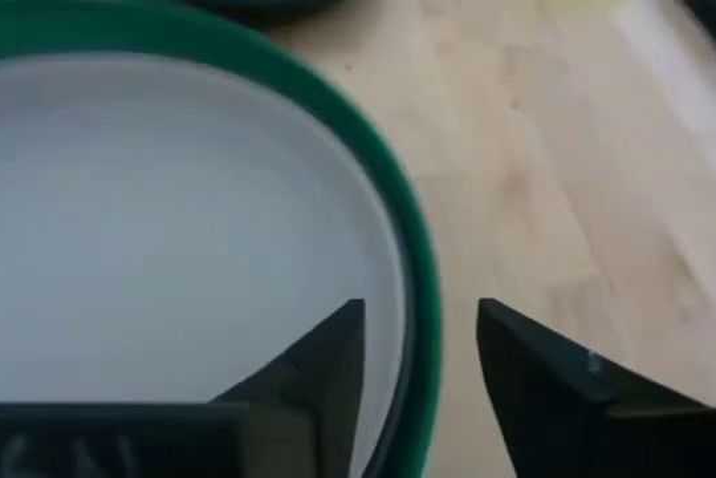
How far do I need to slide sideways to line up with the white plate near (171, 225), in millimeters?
Left 83 mm.
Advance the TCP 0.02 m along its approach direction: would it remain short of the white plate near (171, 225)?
Yes.
